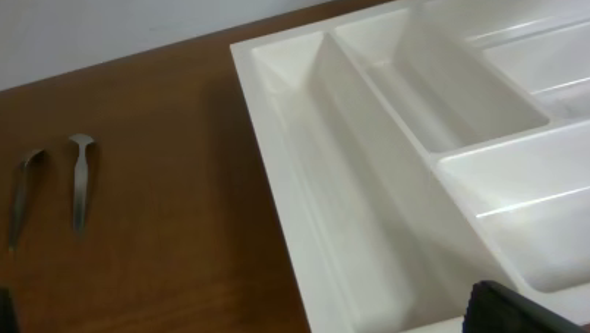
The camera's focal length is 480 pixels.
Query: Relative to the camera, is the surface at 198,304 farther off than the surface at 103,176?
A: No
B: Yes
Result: A
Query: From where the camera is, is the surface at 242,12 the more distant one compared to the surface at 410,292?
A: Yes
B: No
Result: A
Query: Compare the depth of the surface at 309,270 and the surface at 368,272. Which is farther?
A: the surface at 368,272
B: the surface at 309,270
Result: A
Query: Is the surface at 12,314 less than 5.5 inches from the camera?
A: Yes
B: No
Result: A
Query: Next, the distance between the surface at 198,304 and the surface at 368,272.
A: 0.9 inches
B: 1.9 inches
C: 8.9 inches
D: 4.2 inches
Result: D
